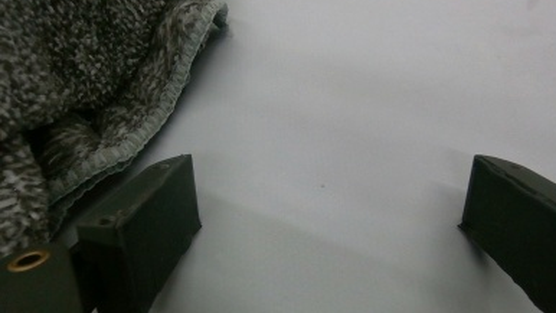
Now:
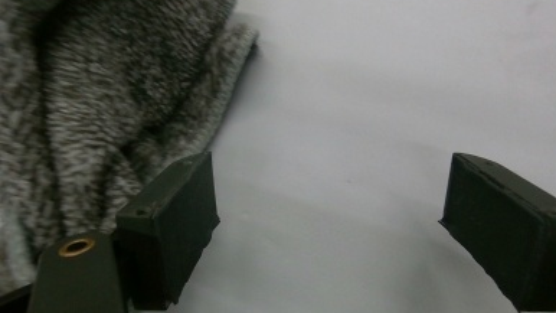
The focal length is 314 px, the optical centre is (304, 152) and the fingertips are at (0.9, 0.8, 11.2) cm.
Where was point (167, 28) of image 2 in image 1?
out of view
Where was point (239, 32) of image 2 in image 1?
[201, 2]
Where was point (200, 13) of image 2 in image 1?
out of view
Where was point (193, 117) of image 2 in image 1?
[141, 102]
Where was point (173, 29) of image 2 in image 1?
out of view
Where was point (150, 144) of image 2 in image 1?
[78, 131]
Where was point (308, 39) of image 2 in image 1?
[285, 21]
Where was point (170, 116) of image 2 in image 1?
[110, 98]
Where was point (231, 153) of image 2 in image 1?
[187, 146]
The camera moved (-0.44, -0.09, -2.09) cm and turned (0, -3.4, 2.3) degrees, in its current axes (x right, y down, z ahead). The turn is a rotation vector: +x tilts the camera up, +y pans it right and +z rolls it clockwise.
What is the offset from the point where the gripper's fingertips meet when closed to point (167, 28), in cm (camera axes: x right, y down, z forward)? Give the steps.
Match in image 1: out of view, so can't triangulate
Depth ≈ 12.2 cm
Right of the camera = (x − centre x) × depth / focal length = (167 − 304) × 12.2 / 314 = -5.3 cm
Down from the camera = (y − centre y) × depth / focal length = (28 − 152) × 12.2 / 314 = -4.8 cm
Offset = (right, down, depth) − fingertips = (-5.3, -4.8, 12.2) − (0.9, 0.8, 11.2) = (-6.2, -5.6, 1.0) cm
Between the fingers? no
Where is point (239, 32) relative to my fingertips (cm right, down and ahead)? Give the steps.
Match in image 1: (201, 2)
Lens distortion: small
Without the rotation = (201, 2) rotated by (0, 3.4, -2.3) degrees = (215, 8)
Shift in x = 215 − 239 = -24 px
Pixels from centre = 215 − 304 = -89 px
Depth = (focal length × move right − pixels from centre × move ahead) / shift = (314 × (-0.44) − (-89) × (-2.09)) / (-24) = (-138.16 − 186.01) / (-24) = -324.17 / (-24) = 13.5 cm
Right of the camera = (x − centre x) × depth / focal length = (239 − 304) × 13.5 / 314 = -2.8 cm
Down from the camera = (y − centre y) × depth / focal length = (32 − 152) × 13.5 / 314 = -5.2 cm
Offset = (right, down, depth) − fingertips = (-2.8, -5.2, 13.5) − (0.9, 0.8, 11.2) = (-3.7, -6.0, 2.3) cm
Between the fingers? no
